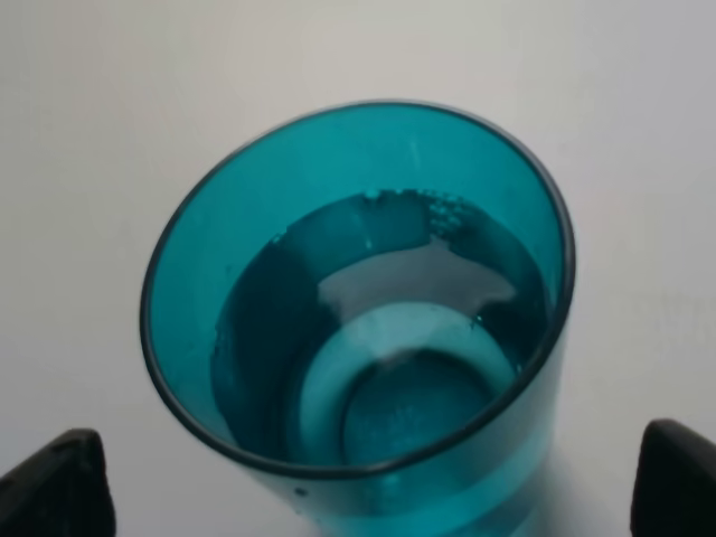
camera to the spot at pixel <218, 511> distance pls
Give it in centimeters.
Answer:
19.0 cm
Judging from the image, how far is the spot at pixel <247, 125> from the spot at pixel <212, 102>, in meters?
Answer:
0.022 m
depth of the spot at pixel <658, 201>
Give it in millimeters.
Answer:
206 mm
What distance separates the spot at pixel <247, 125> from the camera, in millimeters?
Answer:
259 mm
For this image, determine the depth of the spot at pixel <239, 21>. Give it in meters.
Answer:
0.290 m
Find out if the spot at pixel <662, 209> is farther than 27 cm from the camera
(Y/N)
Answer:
N
